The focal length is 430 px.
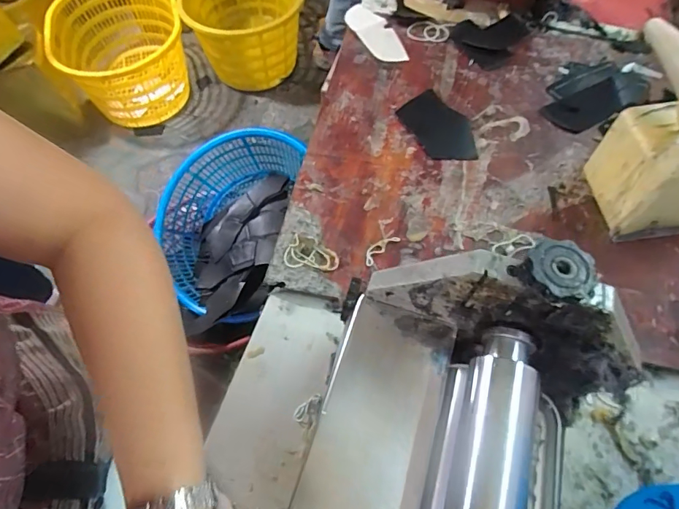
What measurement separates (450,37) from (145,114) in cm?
147.7

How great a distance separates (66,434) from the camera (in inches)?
13.10

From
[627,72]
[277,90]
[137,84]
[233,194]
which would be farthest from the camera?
[277,90]

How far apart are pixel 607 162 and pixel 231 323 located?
3.148 feet

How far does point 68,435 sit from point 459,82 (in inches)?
27.47

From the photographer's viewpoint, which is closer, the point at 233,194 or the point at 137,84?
the point at 233,194

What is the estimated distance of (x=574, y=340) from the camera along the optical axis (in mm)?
312

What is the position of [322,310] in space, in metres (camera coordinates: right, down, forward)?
(-0.022, 0.071, 0.551)

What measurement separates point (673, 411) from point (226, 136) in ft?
4.124

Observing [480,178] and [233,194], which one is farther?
[233,194]

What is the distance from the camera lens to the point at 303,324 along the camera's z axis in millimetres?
544

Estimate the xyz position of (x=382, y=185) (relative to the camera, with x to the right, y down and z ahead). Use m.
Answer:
(0.062, -0.098, 0.617)

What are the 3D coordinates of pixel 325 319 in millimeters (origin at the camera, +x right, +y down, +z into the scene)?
(-18, 82, 545)

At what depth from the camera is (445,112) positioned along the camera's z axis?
0.675 m

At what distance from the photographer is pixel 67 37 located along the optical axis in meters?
2.043

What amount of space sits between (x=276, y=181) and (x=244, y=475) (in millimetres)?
1054

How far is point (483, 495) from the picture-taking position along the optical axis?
0.270 m

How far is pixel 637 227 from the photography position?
551 millimetres

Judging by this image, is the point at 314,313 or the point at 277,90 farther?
the point at 277,90

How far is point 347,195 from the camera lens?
612 mm

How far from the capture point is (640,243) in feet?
1.871

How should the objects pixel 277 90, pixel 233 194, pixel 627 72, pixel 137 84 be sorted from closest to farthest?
pixel 627 72
pixel 233 194
pixel 137 84
pixel 277 90

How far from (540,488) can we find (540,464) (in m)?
0.019
